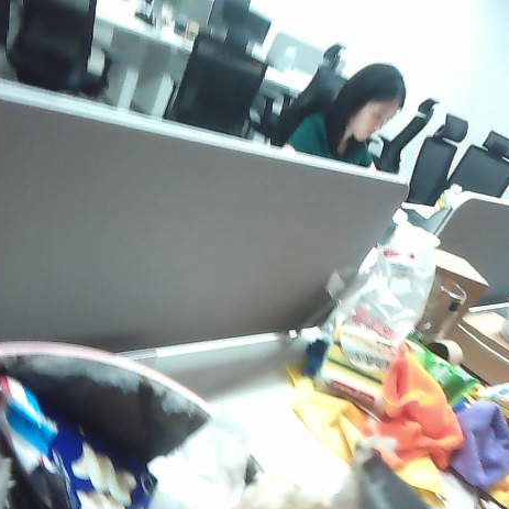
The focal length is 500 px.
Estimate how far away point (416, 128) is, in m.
4.300
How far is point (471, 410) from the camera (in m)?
0.801
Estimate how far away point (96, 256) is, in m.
0.549
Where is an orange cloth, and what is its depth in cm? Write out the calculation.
Position in the image: (421, 420)
Endpoints: (382, 388), (447, 464)
Span in pixels = sqrt((447 - 382)^2 + (464 - 388)^2) = 100 px
True span: about 16.1 cm
Depth = focal length * true span / span in pixels = 500 * 16.1 / 100 = 80.5 cm
